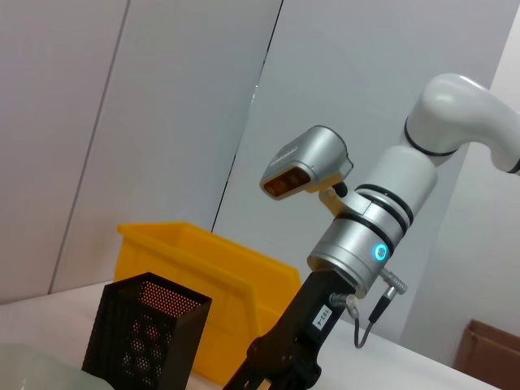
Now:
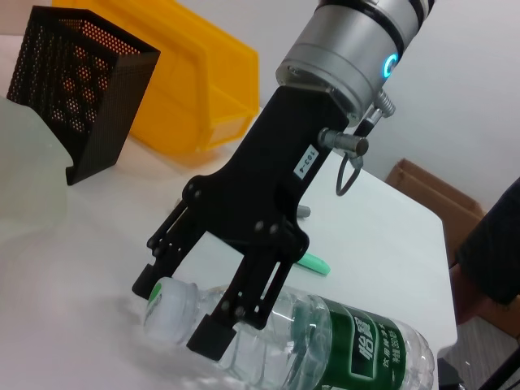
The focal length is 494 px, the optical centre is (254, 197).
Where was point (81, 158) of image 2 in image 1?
out of view
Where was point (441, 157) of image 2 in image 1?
[511, 312]
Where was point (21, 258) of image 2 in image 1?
out of view
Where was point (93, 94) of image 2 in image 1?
[159, 352]
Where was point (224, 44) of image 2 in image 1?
[266, 266]
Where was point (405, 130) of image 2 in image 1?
[464, 290]
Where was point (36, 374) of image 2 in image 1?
out of view
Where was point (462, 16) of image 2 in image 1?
[487, 175]
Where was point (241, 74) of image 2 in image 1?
[286, 290]
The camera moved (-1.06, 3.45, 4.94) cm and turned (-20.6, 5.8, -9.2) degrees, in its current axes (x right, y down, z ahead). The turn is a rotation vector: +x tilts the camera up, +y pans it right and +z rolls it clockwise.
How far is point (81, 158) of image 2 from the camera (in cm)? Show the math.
Same point in image 1: out of view, so can't triangulate
Estimated depth: about 37.2 cm
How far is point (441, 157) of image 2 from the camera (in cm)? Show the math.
Same point in image 1: (511, 312)
Lens distortion: small
Corrected for the turn = (511, 312) rotated by (20.6, -5.8, 9.2) degrees = (438, 165)
Shift in y = 165 - 157 = 8 px, too small to triangulate
Estimated depth: about 308.7 cm
